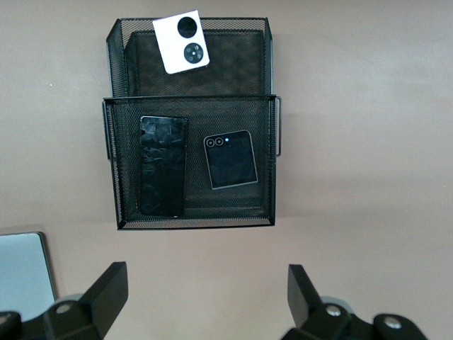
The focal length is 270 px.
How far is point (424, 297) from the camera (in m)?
0.639
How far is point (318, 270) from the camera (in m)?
0.619
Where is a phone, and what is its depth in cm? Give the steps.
Location: (164, 134)
Edge pixels: (160, 215), (164, 117)
Size in the image = sqrt((164 - 160)^2 + (215 - 117)^2) = 98 px
Real size ≈ 15.2 cm
Distance = focal length * real size / size in the image = 270 * 15.2 / 98 = 41.9 cm
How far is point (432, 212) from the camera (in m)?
0.601
